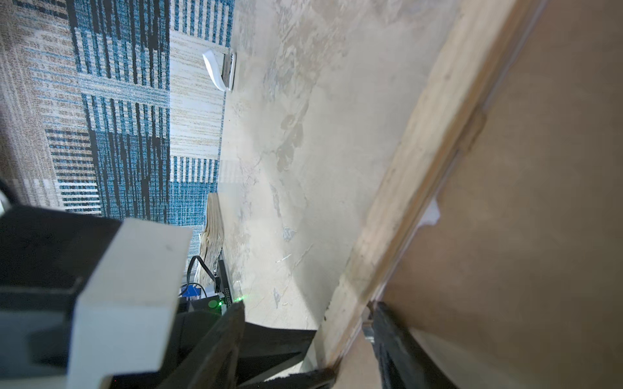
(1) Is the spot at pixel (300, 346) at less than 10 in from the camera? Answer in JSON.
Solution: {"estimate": true}
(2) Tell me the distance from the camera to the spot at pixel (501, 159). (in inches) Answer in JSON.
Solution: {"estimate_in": 2.7}
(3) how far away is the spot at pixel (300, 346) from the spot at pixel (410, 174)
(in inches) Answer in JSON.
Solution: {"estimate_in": 4.5}
